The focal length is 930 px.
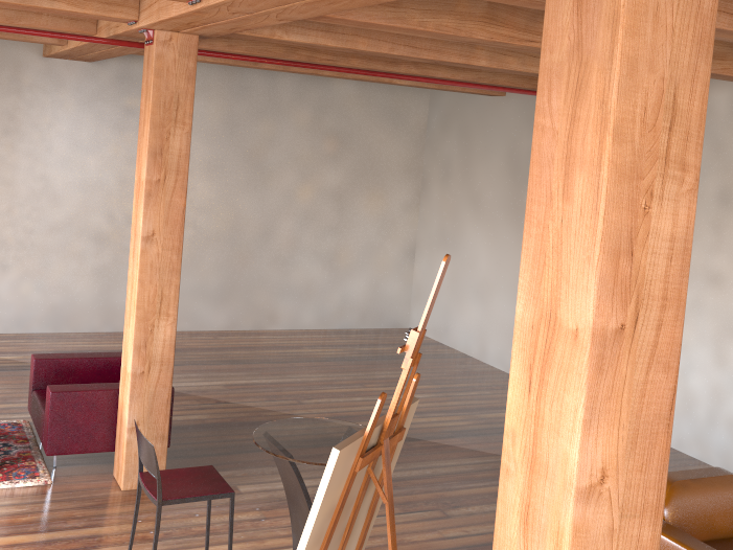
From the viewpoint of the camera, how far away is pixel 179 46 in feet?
19.6

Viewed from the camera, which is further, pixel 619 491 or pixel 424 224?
pixel 424 224

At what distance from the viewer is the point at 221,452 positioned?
725 centimetres

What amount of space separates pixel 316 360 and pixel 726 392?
4343 mm

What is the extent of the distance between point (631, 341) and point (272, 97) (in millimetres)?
9455

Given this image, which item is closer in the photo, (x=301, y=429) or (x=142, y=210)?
(x=301, y=429)

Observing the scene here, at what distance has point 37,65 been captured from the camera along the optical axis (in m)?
9.93

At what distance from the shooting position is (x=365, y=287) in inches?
482

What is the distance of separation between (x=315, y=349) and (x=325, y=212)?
1.89 meters

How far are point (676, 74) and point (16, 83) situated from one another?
29.8ft

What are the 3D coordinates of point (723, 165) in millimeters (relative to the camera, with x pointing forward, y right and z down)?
(7880, 3026, -931)

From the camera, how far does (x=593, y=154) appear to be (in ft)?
7.04

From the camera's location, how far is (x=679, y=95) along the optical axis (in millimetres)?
2166

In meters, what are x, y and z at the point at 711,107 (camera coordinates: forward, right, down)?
(7.98, 2.98, -1.45)

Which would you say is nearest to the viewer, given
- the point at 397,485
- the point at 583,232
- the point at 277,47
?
the point at 583,232

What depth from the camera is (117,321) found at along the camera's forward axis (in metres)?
10.8

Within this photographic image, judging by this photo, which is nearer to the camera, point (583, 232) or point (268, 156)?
point (583, 232)

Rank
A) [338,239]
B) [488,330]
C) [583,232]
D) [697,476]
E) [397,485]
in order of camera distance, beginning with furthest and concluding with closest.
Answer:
[338,239], [488,330], [397,485], [697,476], [583,232]

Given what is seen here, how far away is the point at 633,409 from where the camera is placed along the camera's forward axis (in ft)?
7.40

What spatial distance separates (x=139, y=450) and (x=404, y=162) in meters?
8.03

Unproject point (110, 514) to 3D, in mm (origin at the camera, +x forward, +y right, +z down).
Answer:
(5950, -1611, 1500)

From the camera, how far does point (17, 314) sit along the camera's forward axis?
33.8 feet

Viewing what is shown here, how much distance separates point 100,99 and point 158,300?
4.90 meters
